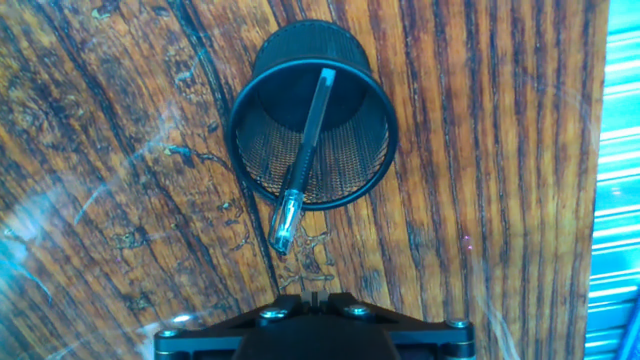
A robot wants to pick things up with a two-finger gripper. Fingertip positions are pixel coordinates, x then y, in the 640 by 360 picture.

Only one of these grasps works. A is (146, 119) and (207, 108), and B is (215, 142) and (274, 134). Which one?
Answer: B

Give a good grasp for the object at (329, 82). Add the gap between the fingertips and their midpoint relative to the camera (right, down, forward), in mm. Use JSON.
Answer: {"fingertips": [[276, 147], [386, 180]], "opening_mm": 70, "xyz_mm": [6, -7, 268]}

